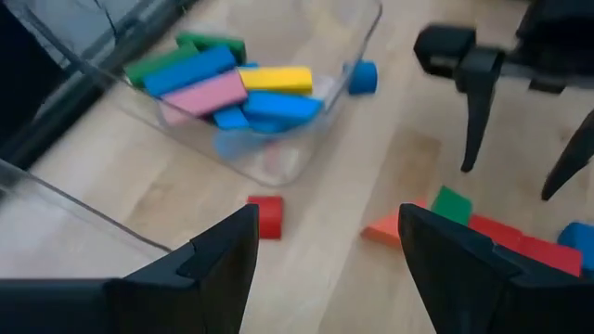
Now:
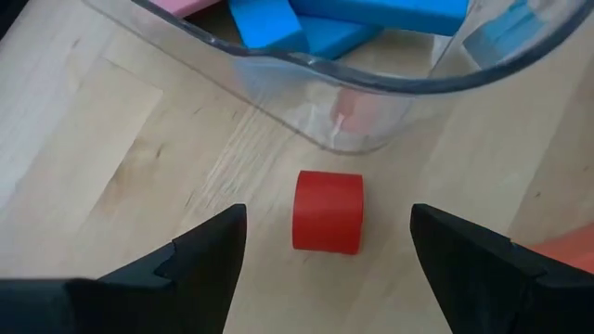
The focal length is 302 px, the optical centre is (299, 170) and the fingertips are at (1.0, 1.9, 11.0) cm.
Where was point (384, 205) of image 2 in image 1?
[295, 213]
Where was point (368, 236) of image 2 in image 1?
[286, 229]
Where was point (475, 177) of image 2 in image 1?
[341, 196]
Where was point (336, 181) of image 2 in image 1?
[268, 201]
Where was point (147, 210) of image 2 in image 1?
[159, 223]
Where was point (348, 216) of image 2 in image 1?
[275, 219]
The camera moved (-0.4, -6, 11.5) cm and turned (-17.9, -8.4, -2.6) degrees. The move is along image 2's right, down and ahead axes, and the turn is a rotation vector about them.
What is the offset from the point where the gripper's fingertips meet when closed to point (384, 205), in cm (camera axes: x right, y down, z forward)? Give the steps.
Match in image 1: (295, 213)
Lens distortion: small
With the camera's turn undone = (295, 213) rotated by (17.9, 8.4, 2.6) degrees = (340, 118)
Parallax in y = 118 - 205 = -87 px
Pixels from centre = 118 - 170 = -52 px
Depth = (focal length × move down - pixels from centre × move ahead) / parallax = (302 × (-6) - (-52) × 11.5) / (-87) = (-1812 - (-598)) / (-87) = -1214 / (-87) = 14.0 cm
Right of the camera = (x - centre x) × depth / focal length = (384 - 299) × 14.0 / 302 = 3.9 cm
Down from the camera = (y - centre y) × depth / focal length = (205 - 170) × 14.0 / 302 = 1.6 cm
Offset = (right, down, depth) - fingertips = (3.9, 1.6, 14.0) - (1.0, 1.9, 11.0) = (2.9, -0.3, 3.0) cm
Between the fingers? no
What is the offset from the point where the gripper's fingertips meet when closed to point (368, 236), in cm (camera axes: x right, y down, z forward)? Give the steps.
Match in image 1: (286, 229)
Lens distortion: small
With the camera's turn undone = (286, 229) rotated by (17.9, 8.4, 2.6) degrees = (330, 134)
Parallax in y = 134 - 236 = -102 px
Pixels from centre = 134 - 170 = -36 px
Depth = (focal length × move down - pixels from centre × move ahead) / parallax = (302 × (-6) - (-36) × 11.5) / (-102) = (-1812 - (-414)) / (-102) = -1398 / (-102) = 13.7 cm
Right of the camera = (x - centre x) × depth / focal length = (368 - 299) × 13.7 / 302 = 3.1 cm
Down from the camera = (y - centre y) × depth / focal length = (236 - 170) × 13.7 / 302 = 3.0 cm
Offset = (right, down, depth) - fingertips = (3.1, 3.0, 13.7) - (1.0, 1.9, 11.0) = (2.1, 1.1, 2.7) cm
Between the fingers? no
